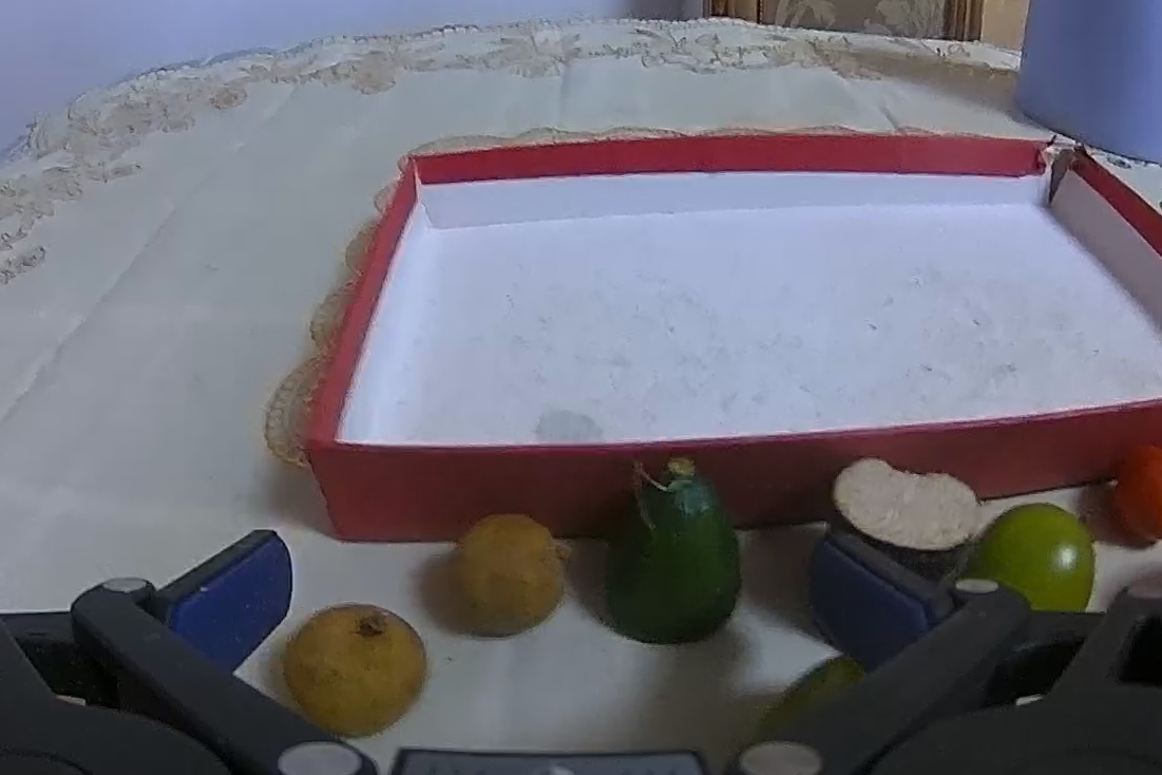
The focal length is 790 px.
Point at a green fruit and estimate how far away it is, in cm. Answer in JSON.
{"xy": [675, 577], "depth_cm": 15.8}
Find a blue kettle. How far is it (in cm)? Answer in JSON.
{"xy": [1121, 67], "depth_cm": 38.2}
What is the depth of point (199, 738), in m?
0.07
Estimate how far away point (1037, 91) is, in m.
0.45
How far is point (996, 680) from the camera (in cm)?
7.9
